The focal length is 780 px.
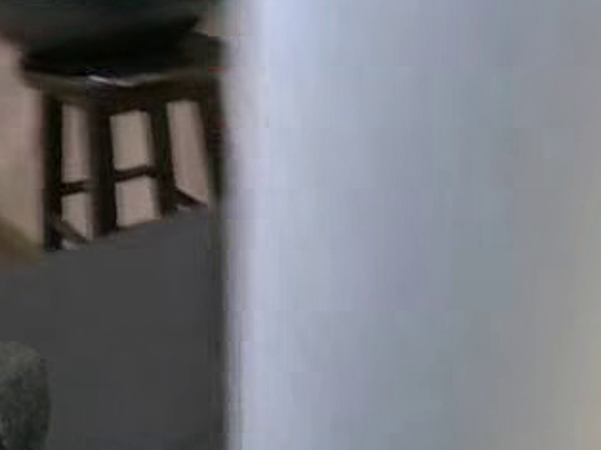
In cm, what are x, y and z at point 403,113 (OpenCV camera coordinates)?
(0.5, -0.5, 3.7)

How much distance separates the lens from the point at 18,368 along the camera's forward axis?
83 mm

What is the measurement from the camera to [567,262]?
1.55 inches

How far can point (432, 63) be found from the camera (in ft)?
0.119

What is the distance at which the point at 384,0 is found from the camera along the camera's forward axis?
36 mm

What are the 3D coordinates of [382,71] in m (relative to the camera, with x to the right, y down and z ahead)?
(0.004, -0.007, 0.037)

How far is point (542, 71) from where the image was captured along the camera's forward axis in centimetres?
3.6

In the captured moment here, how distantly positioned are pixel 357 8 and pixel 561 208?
0.014m

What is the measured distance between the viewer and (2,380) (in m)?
0.079

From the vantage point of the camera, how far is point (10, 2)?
81.7 centimetres

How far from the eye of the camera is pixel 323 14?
0.037 metres
